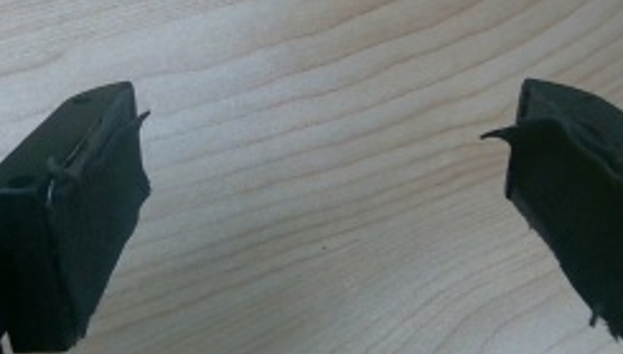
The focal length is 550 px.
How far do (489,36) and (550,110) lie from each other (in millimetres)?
114

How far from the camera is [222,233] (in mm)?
159

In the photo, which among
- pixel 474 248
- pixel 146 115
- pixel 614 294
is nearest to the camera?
pixel 614 294

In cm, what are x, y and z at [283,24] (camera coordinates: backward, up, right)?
(-18.2, 5.1, -1.0)

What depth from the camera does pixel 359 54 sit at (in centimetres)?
18.4

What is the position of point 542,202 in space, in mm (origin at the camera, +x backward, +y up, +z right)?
(-97, -4, 40)

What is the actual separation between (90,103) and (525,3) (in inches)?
6.72

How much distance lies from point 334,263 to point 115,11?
0.105m

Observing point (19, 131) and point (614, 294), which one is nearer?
point (614, 294)

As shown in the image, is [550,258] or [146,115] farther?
[550,258]

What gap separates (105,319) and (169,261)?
0.022 metres

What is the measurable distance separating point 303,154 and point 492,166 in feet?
0.203

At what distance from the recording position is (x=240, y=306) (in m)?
0.154

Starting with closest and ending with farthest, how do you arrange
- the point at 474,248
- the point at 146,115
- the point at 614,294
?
the point at 614,294
the point at 146,115
the point at 474,248

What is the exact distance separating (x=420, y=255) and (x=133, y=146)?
0.100 meters

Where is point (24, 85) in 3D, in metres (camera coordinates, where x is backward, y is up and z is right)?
(-0.159, 0.027, -0.086)

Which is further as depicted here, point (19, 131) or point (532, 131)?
point (19, 131)

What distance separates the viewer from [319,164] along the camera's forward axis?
0.558 feet

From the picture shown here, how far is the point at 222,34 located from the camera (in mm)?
176

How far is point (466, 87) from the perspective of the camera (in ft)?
0.618

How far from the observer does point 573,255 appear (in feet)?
0.297

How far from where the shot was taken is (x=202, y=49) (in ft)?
0.569

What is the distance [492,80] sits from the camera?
0.627 ft
